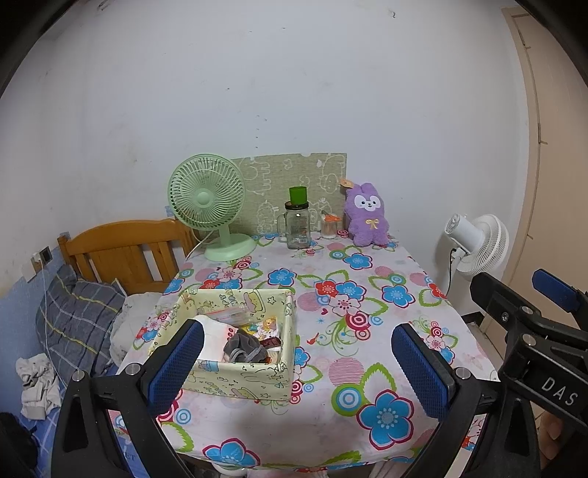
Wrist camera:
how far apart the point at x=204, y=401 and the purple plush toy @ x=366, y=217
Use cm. 65.0 centimeters
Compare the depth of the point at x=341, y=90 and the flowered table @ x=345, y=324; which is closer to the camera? the flowered table @ x=345, y=324
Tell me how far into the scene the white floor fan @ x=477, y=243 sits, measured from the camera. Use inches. 25.9 inches
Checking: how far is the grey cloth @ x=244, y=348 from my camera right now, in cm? 29.1 centimeters
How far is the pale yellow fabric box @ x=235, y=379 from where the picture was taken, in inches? 9.9 inches
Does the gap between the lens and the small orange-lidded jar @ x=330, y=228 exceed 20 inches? yes
